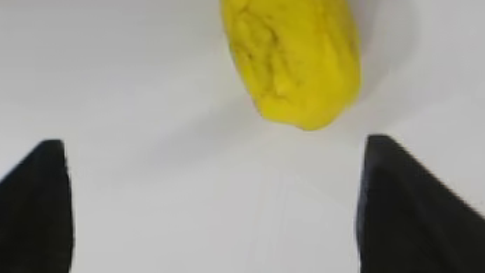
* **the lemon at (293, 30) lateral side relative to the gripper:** right
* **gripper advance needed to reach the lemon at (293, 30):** 11.1 cm
